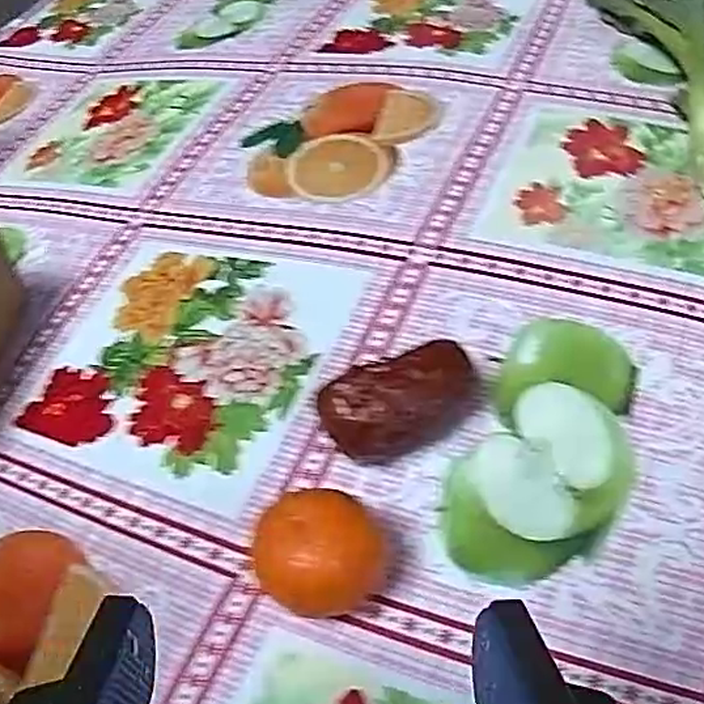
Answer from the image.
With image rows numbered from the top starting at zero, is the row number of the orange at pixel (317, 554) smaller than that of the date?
no

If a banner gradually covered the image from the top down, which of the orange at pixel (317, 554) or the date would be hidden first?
the date

